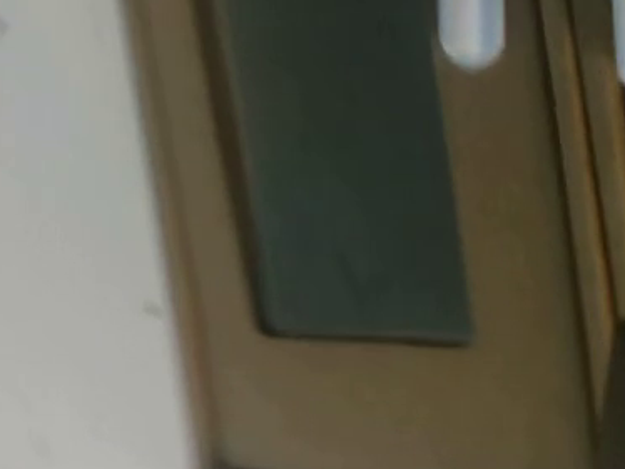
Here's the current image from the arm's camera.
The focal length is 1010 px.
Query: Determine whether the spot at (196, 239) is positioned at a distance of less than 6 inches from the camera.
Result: No.
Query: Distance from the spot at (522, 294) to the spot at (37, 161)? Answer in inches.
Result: Between the spot at (37, 161) and the spot at (522, 294), the distance is 5.6 inches.
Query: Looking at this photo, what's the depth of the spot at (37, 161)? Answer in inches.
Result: Seen from the camera, the spot at (37, 161) lies at a depth of 11.4 inches.
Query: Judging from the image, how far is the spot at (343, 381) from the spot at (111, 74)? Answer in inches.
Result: The distance of the spot at (343, 381) from the spot at (111, 74) is about 4.7 inches.
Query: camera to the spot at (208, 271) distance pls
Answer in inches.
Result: Measured from the camera, the spot at (208, 271) is 12.3 inches away.
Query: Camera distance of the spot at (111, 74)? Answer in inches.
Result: The depth of the spot at (111, 74) is 12.2 inches.
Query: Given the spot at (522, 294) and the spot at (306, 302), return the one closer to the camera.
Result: Measured from the camera, the closer of the spot at (522, 294) and the spot at (306, 302) is the spot at (522, 294).
